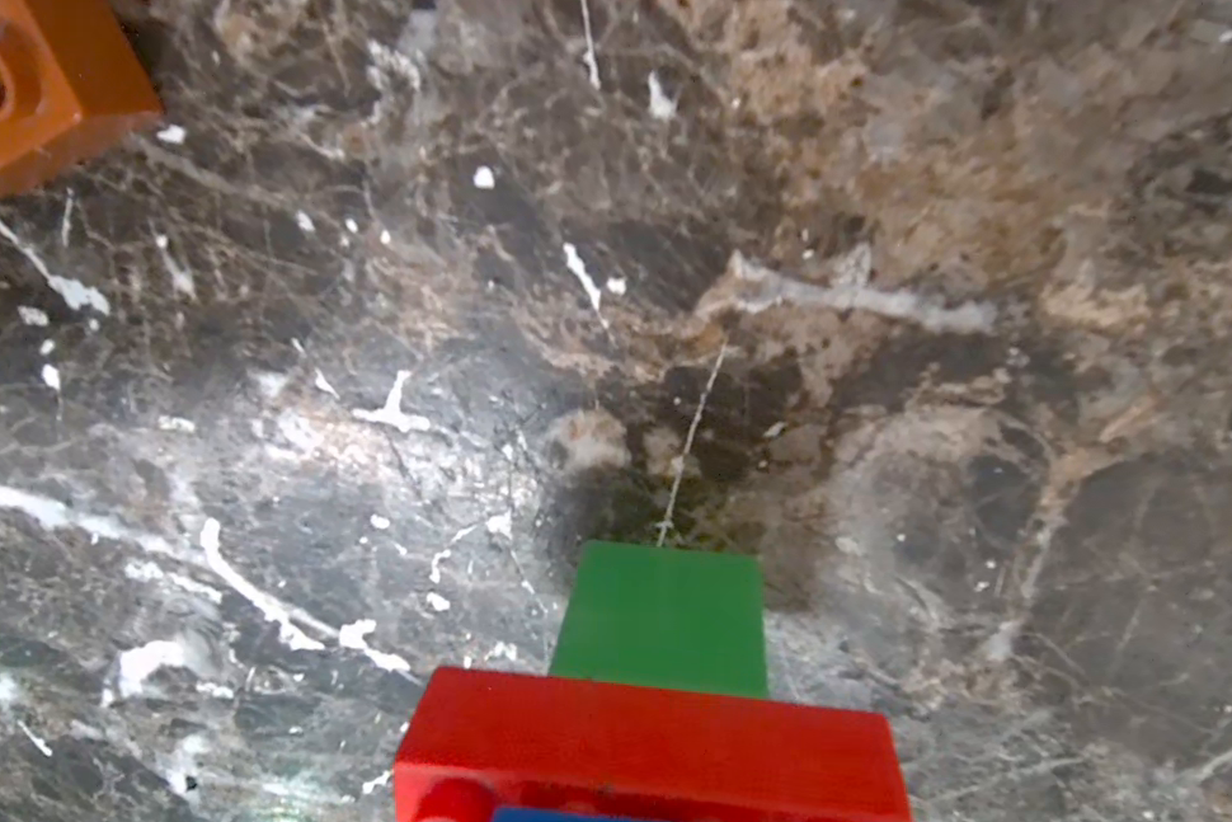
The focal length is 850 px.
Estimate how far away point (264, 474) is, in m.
0.16
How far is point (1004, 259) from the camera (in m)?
0.13
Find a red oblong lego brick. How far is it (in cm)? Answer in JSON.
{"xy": [791, 774], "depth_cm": 10.7}
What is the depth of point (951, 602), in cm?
15.4
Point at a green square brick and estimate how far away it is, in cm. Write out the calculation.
Location: (664, 610)
Opposite edges: (567, 607), (762, 628)
Size in the image = √((762 − 567)² + (628 − 607)²) = 196 px
Actual size ≈ 3.1 cm
Depth = focal length × actual size / size in the image = 850 × 3.1 / 196 = 13.4 cm
